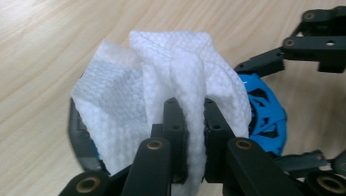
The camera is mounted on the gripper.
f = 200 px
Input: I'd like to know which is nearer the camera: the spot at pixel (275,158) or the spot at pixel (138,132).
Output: spot at pixel (138,132)
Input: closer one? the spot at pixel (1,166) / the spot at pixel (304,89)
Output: spot at pixel (1,166)
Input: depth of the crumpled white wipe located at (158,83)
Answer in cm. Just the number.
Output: 10.4
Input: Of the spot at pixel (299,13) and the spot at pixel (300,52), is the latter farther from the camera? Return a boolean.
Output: false
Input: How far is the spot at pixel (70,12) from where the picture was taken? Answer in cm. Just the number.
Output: 17.7
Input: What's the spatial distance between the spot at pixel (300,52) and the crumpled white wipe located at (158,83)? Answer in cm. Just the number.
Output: 10.8
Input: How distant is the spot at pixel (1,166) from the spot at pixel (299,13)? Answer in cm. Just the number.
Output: 31.5
